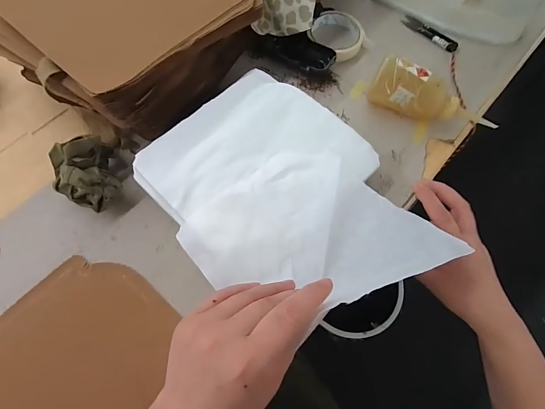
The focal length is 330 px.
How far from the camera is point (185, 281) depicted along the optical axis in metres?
0.377

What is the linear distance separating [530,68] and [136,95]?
1.909 m

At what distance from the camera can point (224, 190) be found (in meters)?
0.371

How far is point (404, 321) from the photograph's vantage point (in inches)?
31.84

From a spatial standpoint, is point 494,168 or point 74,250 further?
point 494,168

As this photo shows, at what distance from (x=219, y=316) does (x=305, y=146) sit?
23.7 cm

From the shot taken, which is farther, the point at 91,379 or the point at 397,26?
the point at 397,26

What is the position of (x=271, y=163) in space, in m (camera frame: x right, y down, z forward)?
(-0.001, -0.048, 0.383)

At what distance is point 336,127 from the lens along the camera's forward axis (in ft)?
1.341

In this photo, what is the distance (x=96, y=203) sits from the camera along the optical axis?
0.396m

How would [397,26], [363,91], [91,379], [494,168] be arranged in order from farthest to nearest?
[494,168], [397,26], [363,91], [91,379]

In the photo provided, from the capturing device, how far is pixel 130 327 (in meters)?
0.393

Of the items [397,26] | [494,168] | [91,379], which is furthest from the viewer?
[494,168]

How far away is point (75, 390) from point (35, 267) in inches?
5.91

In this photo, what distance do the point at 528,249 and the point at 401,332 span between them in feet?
3.633

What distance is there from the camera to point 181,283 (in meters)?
0.376

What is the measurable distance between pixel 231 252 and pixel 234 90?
21.5 cm

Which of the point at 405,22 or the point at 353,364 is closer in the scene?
the point at 405,22

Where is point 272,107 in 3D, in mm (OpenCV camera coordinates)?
(0, -124, 415)

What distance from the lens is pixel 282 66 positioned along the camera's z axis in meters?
0.508

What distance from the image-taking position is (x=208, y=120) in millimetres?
404

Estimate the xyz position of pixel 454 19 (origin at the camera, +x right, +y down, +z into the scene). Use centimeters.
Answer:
(30.2, -30.6, 53.8)

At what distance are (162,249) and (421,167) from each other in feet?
1.167
